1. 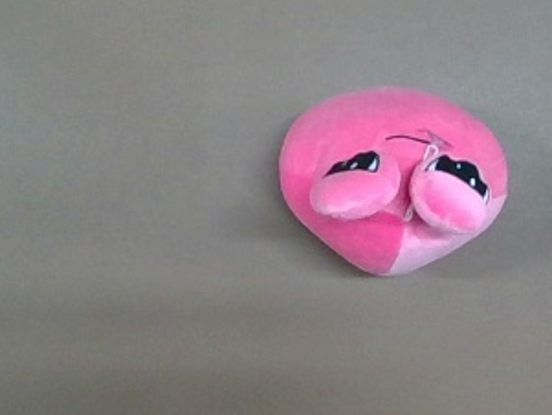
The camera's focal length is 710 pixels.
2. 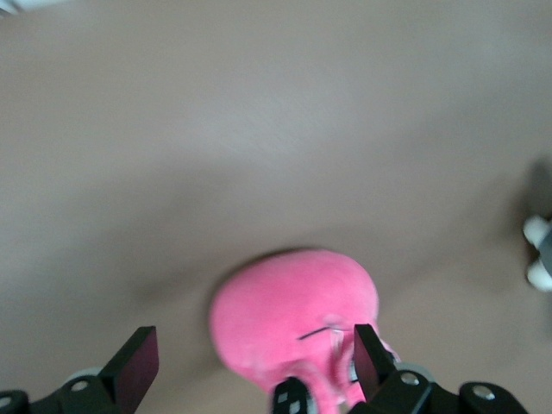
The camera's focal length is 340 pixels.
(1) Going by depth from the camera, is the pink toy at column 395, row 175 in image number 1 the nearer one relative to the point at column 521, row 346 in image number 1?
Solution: Yes
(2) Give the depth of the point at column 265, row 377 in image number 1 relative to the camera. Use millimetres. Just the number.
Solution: 665
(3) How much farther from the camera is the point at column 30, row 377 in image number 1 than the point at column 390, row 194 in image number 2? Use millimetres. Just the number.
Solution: 243
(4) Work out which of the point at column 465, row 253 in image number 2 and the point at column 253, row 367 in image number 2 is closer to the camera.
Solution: point at column 253, row 367 in image number 2
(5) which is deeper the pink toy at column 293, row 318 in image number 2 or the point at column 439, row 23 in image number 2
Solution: point at column 439, row 23 in image number 2
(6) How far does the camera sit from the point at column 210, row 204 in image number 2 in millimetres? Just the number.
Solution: 402
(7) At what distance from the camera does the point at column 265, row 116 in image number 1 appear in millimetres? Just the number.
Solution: 659
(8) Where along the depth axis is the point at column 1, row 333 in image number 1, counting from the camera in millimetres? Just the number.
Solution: 688
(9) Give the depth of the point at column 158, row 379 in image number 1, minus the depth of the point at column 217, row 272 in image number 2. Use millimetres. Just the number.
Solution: 258
